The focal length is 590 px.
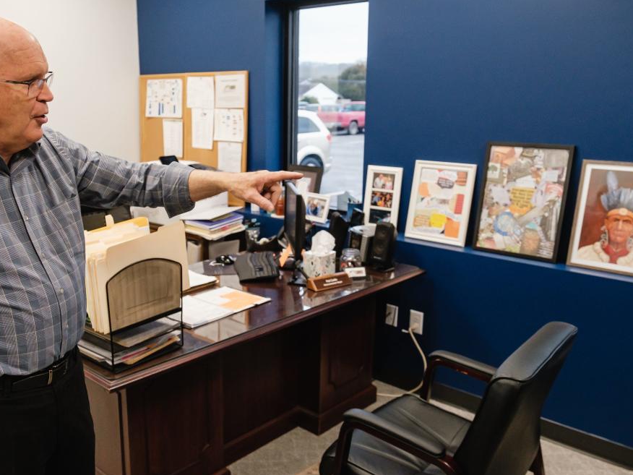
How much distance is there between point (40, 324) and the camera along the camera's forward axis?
1.37 meters

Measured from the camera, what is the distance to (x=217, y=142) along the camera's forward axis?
4043 millimetres

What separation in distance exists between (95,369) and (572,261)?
2.06 m

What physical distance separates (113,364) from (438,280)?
1.81 m

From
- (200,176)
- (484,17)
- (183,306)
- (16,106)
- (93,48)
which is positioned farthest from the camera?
(93,48)

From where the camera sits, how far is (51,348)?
141 cm

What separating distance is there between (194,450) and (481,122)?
6.50 ft

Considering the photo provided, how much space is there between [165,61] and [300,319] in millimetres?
2805

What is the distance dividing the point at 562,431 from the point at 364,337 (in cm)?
99

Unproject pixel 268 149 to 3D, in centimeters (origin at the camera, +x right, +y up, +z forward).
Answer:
(-31, 57, 383)

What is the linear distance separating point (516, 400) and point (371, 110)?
2129mm

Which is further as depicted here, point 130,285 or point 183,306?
point 183,306

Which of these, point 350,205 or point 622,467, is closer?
point 622,467

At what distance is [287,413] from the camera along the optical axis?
2862 mm

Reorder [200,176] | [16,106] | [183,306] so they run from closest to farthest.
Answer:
[16,106]
[200,176]
[183,306]

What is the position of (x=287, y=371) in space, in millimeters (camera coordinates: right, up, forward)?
(-138, -637, 2821)

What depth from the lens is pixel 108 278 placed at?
1732mm

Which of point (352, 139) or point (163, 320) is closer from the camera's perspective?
point (163, 320)

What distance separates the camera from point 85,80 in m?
4.22

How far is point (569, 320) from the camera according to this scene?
272 centimetres

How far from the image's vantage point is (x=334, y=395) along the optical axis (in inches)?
115

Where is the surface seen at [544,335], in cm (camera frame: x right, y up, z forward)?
(61, -27, 166)

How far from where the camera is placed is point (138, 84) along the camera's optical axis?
15.0 feet
